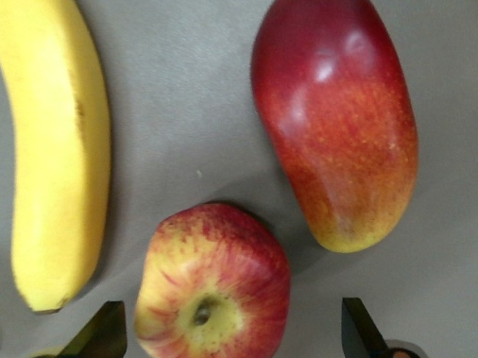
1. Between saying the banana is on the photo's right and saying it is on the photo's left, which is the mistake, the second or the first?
the first
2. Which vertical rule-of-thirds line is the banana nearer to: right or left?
left
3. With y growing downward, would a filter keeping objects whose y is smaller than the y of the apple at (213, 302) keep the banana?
yes
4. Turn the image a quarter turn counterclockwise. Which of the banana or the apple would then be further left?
the banana
